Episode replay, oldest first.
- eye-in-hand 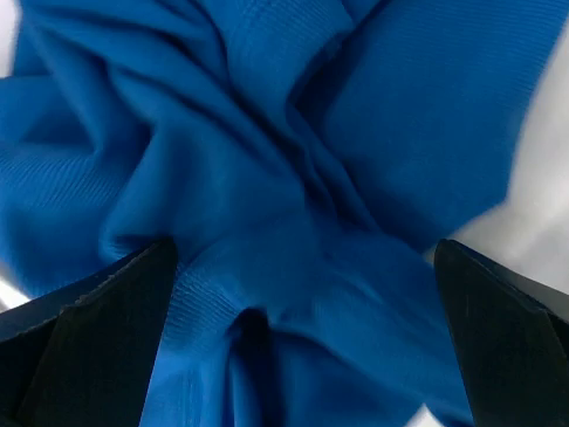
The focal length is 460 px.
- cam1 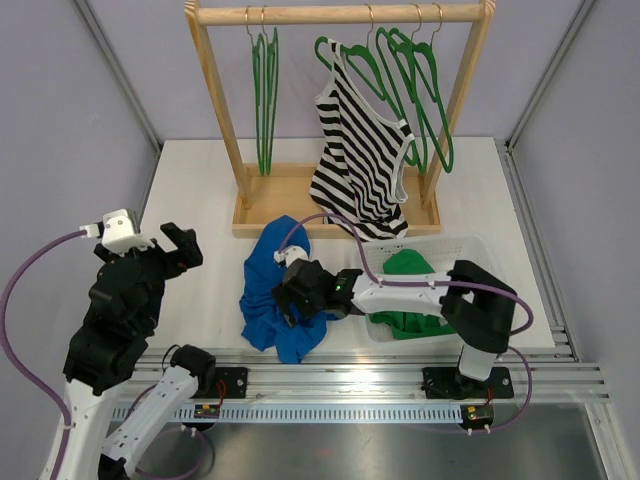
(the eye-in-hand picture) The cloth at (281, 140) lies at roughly 0.140 metres from the camera.
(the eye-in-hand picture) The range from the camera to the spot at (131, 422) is 0.119 metres.
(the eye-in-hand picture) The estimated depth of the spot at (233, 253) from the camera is 0.129 metres.
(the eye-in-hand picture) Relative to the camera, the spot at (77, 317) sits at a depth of 0.091 metres.
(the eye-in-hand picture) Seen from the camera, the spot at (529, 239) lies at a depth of 0.171 metres.
